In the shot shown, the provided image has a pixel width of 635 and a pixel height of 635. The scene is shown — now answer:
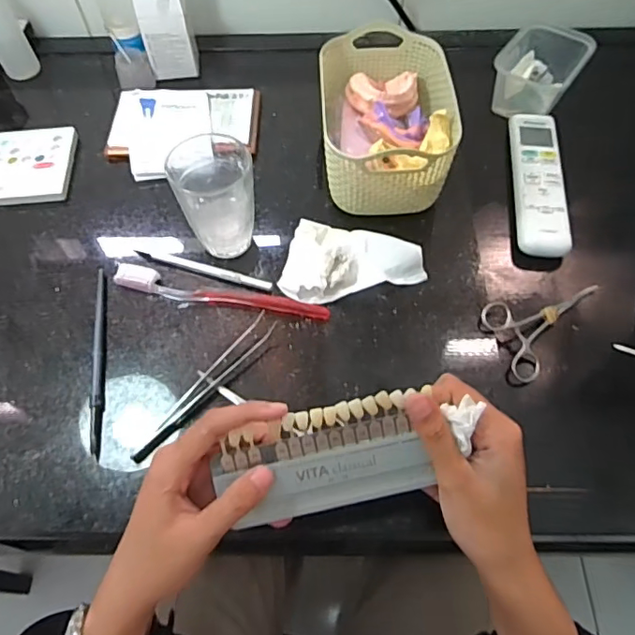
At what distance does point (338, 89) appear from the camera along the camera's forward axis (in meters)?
0.534

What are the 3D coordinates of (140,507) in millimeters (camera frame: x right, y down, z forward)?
(-108, 115, 324)

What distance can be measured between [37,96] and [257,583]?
650mm

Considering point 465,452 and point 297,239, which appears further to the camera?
point 297,239

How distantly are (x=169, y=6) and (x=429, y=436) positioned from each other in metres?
0.524

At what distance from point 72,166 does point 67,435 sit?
0.287 metres

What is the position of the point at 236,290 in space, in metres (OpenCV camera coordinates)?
(-0.070, -0.023, 0.462)

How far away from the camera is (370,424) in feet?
1.085

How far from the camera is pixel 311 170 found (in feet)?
1.755

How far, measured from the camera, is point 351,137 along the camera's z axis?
19.61 inches

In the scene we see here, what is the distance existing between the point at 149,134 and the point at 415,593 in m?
0.566

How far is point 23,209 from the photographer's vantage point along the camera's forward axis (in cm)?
51.3

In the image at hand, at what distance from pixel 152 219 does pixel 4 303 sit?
0.147m

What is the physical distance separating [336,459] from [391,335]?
5.48 inches

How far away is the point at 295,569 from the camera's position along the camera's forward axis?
0.671 m

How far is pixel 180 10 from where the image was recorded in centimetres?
57.3

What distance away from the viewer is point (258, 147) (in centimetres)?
55.6

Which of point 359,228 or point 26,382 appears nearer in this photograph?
point 26,382

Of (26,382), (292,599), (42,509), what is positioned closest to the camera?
(42,509)

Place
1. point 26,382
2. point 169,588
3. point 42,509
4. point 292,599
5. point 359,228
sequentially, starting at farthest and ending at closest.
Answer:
point 292,599, point 359,228, point 26,382, point 42,509, point 169,588

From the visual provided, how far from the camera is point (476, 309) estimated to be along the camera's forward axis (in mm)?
448

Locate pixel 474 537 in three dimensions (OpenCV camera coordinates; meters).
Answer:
(0.093, 0.131, 0.317)

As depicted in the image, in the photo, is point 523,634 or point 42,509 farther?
point 42,509
